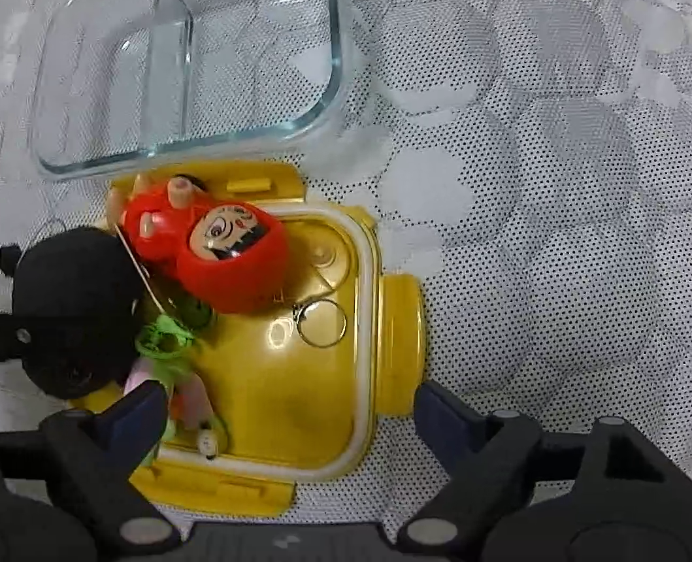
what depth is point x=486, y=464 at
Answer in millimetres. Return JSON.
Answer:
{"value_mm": 77}
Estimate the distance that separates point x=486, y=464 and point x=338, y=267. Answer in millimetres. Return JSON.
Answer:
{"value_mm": 174}
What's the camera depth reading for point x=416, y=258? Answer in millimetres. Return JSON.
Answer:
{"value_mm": 241}
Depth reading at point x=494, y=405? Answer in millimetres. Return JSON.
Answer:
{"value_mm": 227}
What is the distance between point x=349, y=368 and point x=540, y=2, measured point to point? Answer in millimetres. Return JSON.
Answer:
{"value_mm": 236}
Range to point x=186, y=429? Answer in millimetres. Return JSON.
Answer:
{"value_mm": 244}
